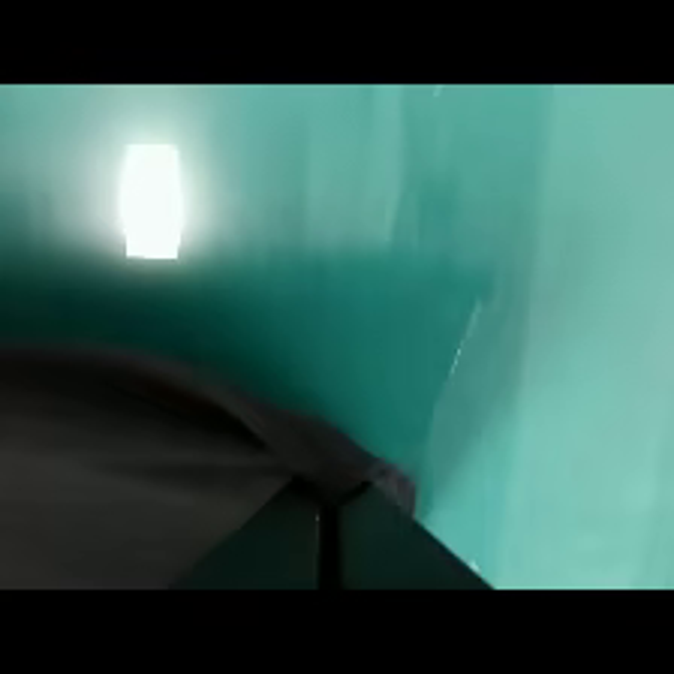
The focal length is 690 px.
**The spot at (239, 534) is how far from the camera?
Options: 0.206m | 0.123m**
0.123m

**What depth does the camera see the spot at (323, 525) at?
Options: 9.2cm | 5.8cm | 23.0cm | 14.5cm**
14.5cm

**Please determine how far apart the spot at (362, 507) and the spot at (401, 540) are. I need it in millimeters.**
16mm

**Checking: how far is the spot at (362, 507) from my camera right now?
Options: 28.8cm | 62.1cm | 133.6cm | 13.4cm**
13.4cm

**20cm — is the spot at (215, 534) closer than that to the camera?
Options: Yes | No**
No

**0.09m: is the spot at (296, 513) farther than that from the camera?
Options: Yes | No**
Yes

